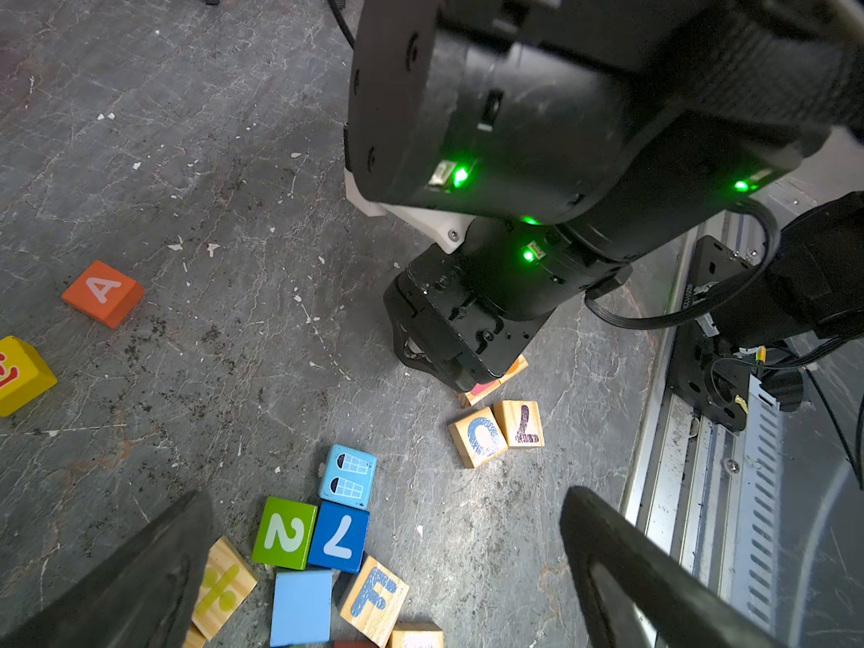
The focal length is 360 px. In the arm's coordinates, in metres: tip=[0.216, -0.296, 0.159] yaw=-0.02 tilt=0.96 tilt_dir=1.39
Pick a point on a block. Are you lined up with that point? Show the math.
Block: pixel (102, 292)
Where the gripper would land if it went straight down: (339, 509)
Error right in the image ≈ -0.154 m
Error up in the image ≈ 0.113 m
Image right, in the arm's axes = (cos(yaw), sin(yaw)) = (cos(-0.02), sin(-0.02)) = (1.000, -0.020)
Image up, in the arm's axes = (-sin(yaw), cos(yaw)) = (0.020, 1.000)
Move = error right × image right + error up × image up = -0.154 × (1.000, -0.020) + 0.113 × (0.020, 1.000) = (-0.152, 0.116) m
Target = tip + move = (0.216, -0.296) + (-0.152, 0.116) = (0.064, -0.180) m
Distance to move = √((-0.152)² + 0.116²) = 0.191 m
Lined up (within 0.02 m)? 0.191 ≥ 0.02, so no
